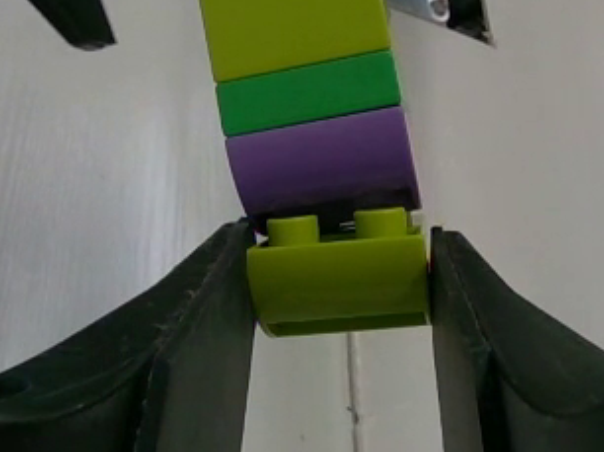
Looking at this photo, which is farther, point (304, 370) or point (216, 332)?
point (304, 370)

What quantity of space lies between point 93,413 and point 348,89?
7.8 centimetres

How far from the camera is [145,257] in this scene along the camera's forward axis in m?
0.341

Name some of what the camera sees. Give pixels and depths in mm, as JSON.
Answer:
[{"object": "end brick", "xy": [338, 287], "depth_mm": 137}, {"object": "purple brick", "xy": [322, 164], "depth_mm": 135}, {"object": "larger yellow-green top brick", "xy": [293, 10], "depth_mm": 131}, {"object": "thin green brick", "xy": [308, 95], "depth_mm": 132}]

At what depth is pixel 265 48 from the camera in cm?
13.2

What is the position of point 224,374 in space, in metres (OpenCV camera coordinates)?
(-0.011, 0.021, 0.116)

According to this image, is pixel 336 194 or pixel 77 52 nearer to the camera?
pixel 336 194

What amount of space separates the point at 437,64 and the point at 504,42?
75mm

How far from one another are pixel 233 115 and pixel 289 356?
23.8 cm

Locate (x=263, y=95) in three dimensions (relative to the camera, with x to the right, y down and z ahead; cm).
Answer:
(-0.6, -2.3, 13.4)

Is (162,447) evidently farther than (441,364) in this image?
No

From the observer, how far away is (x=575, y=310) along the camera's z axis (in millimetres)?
459

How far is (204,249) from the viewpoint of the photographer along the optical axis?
0.449 ft

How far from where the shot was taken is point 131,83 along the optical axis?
0.366 m

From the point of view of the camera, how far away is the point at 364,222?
13.6 centimetres

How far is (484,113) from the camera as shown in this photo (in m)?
0.481

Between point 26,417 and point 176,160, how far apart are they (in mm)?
306

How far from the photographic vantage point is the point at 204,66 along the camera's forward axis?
1.283ft
